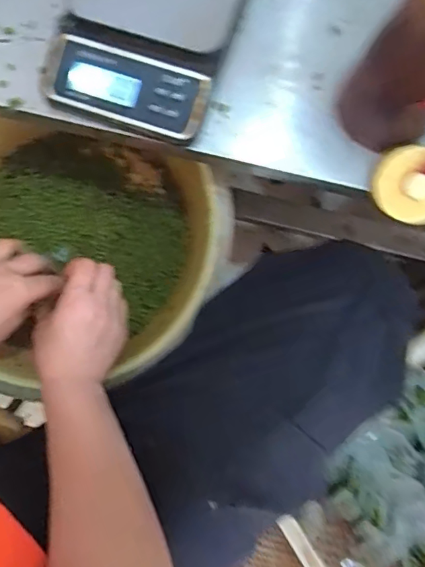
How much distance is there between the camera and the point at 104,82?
442mm

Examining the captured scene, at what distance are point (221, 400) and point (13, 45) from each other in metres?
0.381

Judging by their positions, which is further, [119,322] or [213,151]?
[119,322]

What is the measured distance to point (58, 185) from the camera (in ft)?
2.122

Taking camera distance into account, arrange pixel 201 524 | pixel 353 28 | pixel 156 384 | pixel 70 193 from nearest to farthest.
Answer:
1. pixel 201 524
2. pixel 156 384
3. pixel 353 28
4. pixel 70 193

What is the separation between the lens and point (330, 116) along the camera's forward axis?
0.482 meters

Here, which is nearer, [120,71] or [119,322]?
[120,71]

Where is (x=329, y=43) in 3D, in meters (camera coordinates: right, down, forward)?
(0.116, -0.238, 0.493)

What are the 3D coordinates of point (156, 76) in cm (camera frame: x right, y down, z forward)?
(-5.0, -18.6, 43.8)

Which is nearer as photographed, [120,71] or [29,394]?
[120,71]

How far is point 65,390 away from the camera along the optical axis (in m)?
0.446

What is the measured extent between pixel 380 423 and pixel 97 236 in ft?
1.321

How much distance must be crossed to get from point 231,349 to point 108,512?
152 millimetres

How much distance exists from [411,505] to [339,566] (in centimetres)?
11.6

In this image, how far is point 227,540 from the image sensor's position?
0.413m

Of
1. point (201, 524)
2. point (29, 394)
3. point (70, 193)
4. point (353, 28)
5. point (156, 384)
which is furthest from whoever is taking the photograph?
point (70, 193)

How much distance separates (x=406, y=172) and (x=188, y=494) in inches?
12.44

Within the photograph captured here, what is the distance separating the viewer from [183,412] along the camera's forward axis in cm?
43.4

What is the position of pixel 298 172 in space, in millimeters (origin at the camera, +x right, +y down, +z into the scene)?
(78, -102, 464)

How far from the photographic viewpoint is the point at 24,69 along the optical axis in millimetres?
457

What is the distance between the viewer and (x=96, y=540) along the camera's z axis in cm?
35.2

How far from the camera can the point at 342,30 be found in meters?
0.497

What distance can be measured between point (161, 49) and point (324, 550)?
61.0cm
